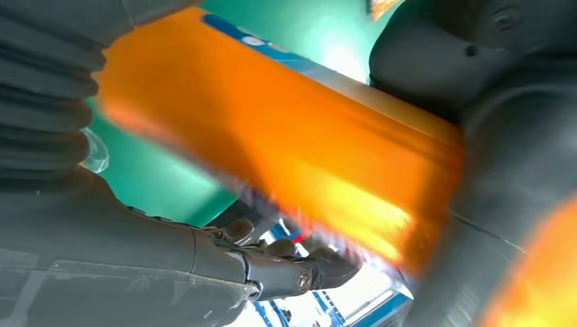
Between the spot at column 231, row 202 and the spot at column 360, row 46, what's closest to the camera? spot at column 360, row 46
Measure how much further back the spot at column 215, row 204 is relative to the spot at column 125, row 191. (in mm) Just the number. 290
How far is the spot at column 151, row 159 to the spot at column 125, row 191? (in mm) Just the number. 78
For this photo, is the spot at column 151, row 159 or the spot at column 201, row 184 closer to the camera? spot at column 151, row 159
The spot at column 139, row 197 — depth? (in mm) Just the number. 514
